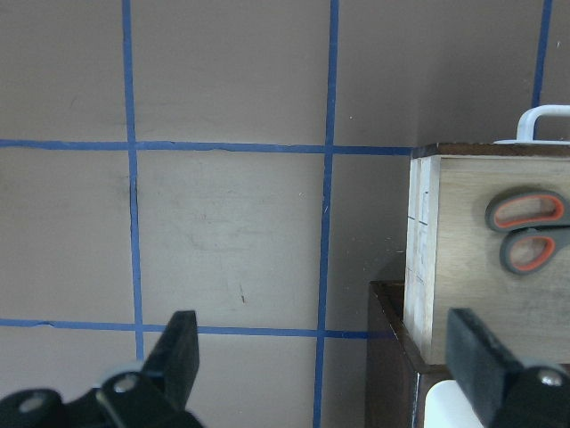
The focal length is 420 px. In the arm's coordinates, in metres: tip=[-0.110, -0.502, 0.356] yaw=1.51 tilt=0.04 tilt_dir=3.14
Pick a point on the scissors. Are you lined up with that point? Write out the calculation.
Scissors: pixel (535, 218)
Going straight down, the gripper lands at: (309, 196)
Offset right in the picture: about 0.210 m
Offset up in the picture: about -0.008 m
Picture right, in the arm's axes = (cos(yaw), sin(yaw)) = (cos(1.51), sin(1.51)) = (0.061, 0.998)
Picture up, in the arm's axes = (-sin(yaw), cos(yaw)) = (-0.998, 0.061)
Move = offset right * picture right + offset up * picture up = 0.210 * (0.061, 0.998) + (-0.008) * (-0.998, 0.061) = (0.021, 0.209) m
Target = tip + move = (-0.110, -0.502) + (0.021, 0.209) = (-0.089, -0.293) m
Distance to move = sqrt(0.021^2 + 0.209^2) = 0.210 m
Lined up (within 0.02 m)? 0.210 >= 0.02, so no
